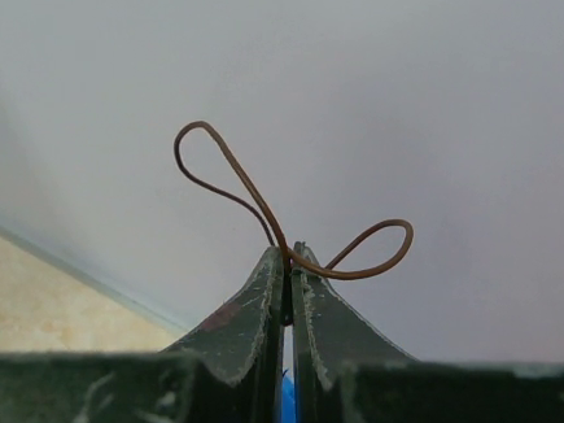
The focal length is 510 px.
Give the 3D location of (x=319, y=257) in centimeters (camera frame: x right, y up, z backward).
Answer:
(3.2, -3.8, -42.5)

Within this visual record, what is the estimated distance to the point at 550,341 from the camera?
35.4 centimetres

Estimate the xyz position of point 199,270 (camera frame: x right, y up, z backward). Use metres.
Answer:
(-0.085, -0.060, -0.530)

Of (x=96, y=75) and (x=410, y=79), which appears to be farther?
(x=96, y=75)

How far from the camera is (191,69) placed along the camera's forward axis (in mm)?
377

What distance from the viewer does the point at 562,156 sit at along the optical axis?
276 mm

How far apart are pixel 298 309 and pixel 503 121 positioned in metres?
0.23

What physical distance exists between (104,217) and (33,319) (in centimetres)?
15.6

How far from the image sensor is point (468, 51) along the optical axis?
0.27 metres

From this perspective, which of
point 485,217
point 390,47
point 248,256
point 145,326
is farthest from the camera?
point 145,326

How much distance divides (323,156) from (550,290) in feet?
0.58

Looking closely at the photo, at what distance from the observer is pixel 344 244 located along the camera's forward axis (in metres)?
0.40

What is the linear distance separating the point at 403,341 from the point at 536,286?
134 millimetres

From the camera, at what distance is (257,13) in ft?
1.05

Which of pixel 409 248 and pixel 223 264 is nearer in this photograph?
pixel 409 248

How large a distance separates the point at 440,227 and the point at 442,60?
11.9 centimetres

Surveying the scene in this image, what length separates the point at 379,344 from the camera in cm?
8.2

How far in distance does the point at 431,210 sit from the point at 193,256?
0.27 m

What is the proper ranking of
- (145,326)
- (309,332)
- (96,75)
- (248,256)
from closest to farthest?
(309,332) < (96,75) < (248,256) < (145,326)

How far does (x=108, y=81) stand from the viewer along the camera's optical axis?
0.43 meters

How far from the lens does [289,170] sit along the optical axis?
38.6cm

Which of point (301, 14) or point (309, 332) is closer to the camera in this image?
point (309, 332)

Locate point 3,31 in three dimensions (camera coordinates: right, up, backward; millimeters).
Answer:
(-255, 165, -465)
